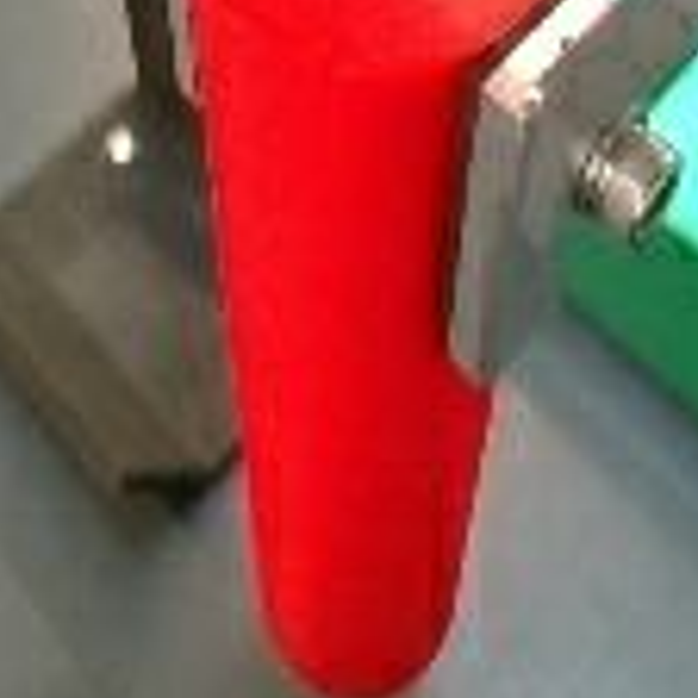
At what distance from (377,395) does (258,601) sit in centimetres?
14.6

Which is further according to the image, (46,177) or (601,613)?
(46,177)

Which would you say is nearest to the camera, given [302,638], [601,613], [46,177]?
[302,638]

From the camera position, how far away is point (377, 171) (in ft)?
0.397

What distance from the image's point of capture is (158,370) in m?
0.312

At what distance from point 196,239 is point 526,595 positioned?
0.467 ft

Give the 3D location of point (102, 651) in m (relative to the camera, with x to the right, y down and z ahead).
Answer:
(-0.071, 0.065, 0.276)

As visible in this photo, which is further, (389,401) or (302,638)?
(302,638)

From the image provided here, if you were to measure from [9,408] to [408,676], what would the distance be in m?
0.159

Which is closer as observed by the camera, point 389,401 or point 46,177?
point 389,401

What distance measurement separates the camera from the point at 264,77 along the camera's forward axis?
11.8 cm

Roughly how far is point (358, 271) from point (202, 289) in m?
0.201

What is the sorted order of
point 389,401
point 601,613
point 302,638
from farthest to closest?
1. point 601,613
2. point 302,638
3. point 389,401

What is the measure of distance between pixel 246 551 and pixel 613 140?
20.1cm

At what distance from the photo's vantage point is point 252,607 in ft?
0.926

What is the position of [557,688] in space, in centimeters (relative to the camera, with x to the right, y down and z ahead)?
(5.8, 7.1, 27.1)

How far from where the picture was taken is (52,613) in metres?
0.281

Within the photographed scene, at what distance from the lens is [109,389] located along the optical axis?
29.5 centimetres

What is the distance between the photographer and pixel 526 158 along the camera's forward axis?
11.1cm

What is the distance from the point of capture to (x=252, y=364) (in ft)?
0.522

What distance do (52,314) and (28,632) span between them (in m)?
0.077

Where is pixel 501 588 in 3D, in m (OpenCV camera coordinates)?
(0.044, 0.053, 0.285)

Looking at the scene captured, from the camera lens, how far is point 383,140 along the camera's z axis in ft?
0.387
